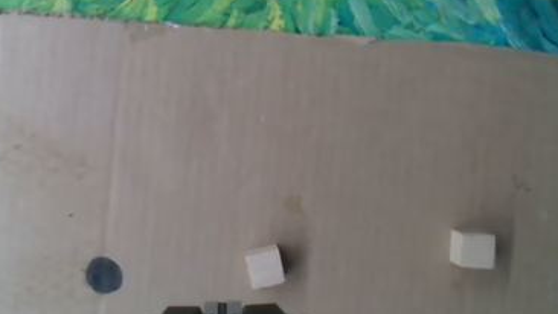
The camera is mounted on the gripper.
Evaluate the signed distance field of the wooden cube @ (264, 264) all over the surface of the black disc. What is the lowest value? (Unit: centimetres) 7.6
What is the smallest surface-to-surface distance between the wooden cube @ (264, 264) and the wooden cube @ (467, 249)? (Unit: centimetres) 10.1
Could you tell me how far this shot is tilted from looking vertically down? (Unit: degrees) 4
